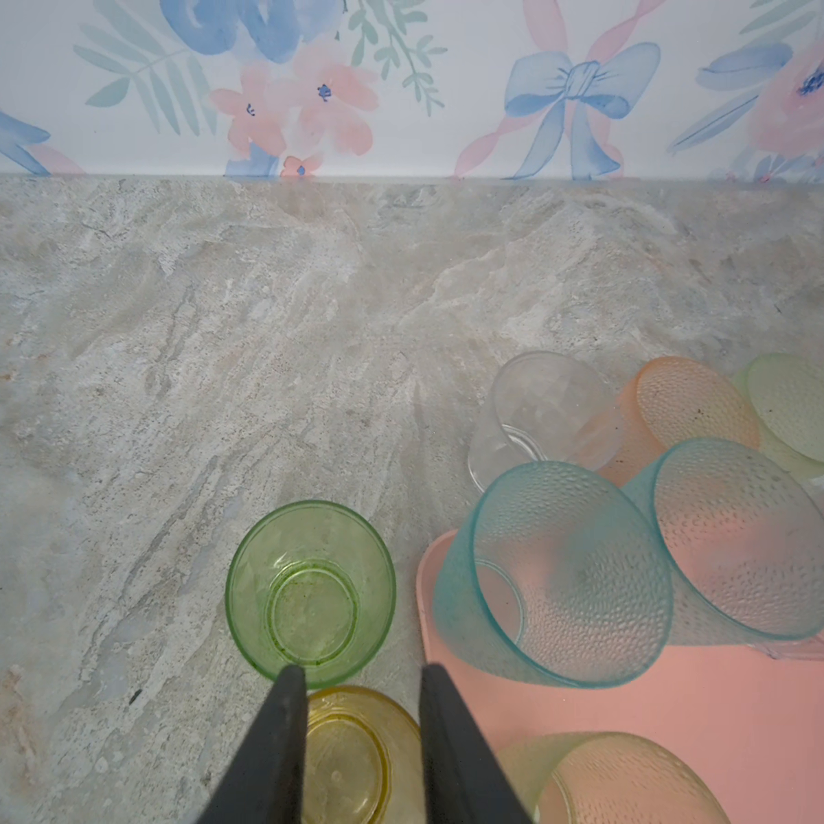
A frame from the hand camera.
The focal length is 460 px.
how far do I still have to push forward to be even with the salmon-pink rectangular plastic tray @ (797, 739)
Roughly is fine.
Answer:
That'd be 95 millimeters.
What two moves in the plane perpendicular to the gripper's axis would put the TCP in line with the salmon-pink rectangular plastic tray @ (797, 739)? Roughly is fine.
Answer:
Jog 247 millimeters right and 182 millimeters down.
